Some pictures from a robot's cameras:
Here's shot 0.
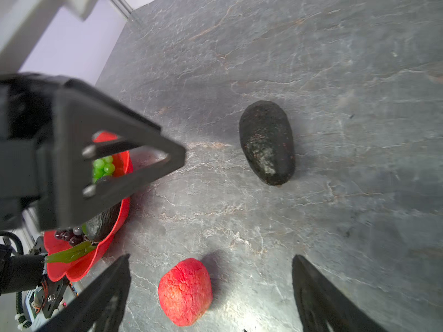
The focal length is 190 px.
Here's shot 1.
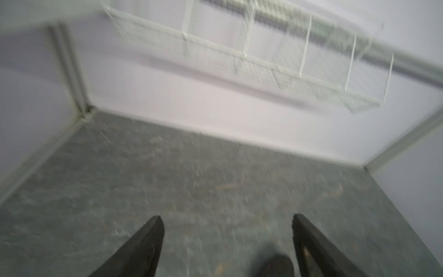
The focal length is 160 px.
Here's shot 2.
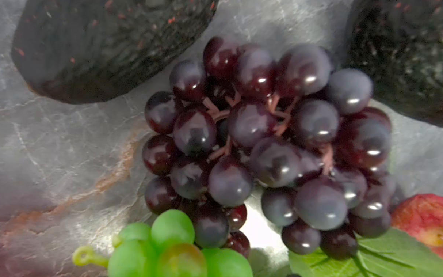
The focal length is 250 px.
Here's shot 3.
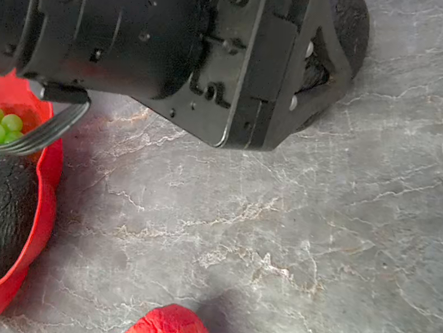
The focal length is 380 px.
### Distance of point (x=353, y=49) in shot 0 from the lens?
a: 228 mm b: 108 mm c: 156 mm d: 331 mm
a

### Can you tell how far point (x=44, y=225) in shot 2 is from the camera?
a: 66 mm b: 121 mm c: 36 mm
b

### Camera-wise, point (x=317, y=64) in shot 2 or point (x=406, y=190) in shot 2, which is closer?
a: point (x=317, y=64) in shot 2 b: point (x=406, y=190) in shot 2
a

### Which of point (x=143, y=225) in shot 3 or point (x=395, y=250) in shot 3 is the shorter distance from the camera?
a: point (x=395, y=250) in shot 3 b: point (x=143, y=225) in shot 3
a

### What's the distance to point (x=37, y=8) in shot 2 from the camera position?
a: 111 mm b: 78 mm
b

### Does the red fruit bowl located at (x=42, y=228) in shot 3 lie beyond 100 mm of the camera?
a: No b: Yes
b

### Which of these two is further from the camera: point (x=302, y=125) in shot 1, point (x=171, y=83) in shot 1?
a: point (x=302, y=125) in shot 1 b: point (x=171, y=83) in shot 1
a

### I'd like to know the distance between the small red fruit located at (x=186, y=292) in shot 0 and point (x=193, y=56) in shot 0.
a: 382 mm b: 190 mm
a

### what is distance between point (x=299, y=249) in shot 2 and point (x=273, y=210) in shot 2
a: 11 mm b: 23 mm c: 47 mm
b

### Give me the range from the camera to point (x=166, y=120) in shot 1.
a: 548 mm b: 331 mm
a

